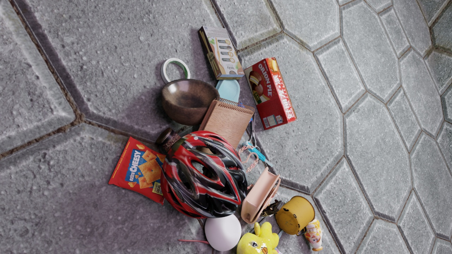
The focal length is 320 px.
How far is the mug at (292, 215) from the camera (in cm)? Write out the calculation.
Edges: (279, 228), (310, 202)
Real span: about 13.3 cm
Apparent span = sqrt((310 - 279)^2 + (228 - 202)^2) = 40 px
Depth = focal length * real span / apparent span = 320 * 13.3 / 40 = 106.4 cm
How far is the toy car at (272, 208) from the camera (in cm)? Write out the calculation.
Edges: (263, 216), (281, 200)
Real span: about 7.7 cm
Apparent span = sqrt((281 - 263)^2 + (216 - 200)^2) = 24 px
Depth = focal length * real span / apparent span = 320 * 7.7 / 24 = 102.7 cm
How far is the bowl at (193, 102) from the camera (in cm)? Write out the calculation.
Edges: (161, 97), (219, 97)
Real span: about 16.3 cm
Apparent span = 219 - 161 = 58 px
Depth = focal length * real span / apparent span = 320 * 16.3 / 58 = 89.9 cm
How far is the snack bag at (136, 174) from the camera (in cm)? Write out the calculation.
Edges: (109, 179), (164, 200)
Real span: about 14.9 cm
Apparent span = sqrt((164 - 109)^2 + (200 - 179)^2) = 59 px
Depth = focal length * real span / apparent span = 320 * 14.9 / 59 = 80.8 cm
